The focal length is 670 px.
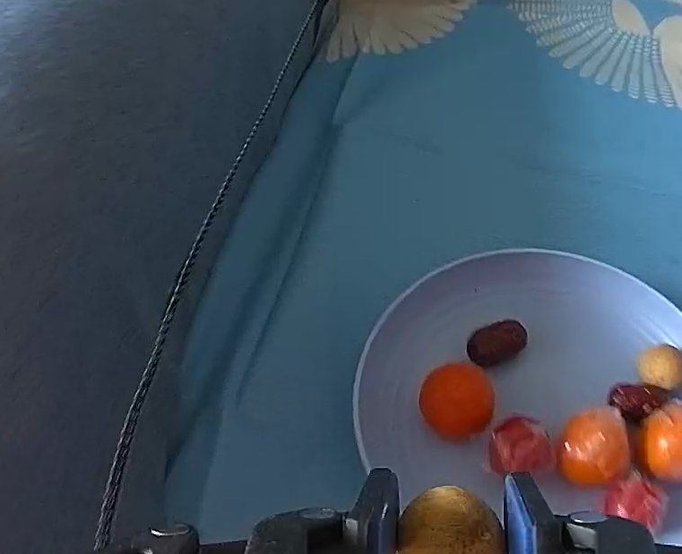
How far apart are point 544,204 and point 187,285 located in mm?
227

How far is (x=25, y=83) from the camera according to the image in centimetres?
26.3

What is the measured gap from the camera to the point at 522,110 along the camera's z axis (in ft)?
1.558

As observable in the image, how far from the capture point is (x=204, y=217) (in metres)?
0.360

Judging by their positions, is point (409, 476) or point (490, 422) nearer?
point (409, 476)

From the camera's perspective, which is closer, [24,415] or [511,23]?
[24,415]

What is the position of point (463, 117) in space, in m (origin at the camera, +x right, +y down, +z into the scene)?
(0.086, -0.116, 0.467)

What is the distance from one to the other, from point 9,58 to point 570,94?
0.400 m

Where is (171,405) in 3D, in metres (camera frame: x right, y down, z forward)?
(-0.084, 0.061, 0.315)

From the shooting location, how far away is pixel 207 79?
359 millimetres

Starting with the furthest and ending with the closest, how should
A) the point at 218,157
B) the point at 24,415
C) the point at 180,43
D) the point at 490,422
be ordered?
the point at 218,157 > the point at 180,43 > the point at 490,422 > the point at 24,415

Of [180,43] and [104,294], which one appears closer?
[104,294]

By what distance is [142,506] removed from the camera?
0.896 feet

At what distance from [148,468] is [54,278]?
9.7 centimetres

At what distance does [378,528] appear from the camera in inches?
4.29

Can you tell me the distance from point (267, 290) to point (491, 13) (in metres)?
0.351

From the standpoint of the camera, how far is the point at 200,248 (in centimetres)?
35.4

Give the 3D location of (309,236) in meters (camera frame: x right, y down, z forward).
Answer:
(-0.018, -0.023, 0.389)

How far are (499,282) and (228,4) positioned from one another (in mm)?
234

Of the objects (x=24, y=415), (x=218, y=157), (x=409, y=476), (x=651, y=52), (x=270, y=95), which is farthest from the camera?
(x=651, y=52)

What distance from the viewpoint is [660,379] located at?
1.016 feet

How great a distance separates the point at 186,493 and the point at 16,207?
0.479 ft

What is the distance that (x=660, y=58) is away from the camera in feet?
1.713
